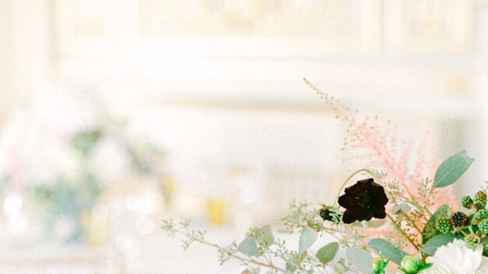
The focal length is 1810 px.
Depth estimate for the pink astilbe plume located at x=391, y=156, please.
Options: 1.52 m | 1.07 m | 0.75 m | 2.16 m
1.52 m
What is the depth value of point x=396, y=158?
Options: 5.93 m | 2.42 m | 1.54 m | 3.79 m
1.54 m
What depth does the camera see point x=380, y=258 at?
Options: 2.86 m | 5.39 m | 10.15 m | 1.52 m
1.52 m
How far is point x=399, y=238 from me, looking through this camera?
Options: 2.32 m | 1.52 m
1.52 m
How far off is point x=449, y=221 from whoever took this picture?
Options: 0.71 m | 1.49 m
1.49 m
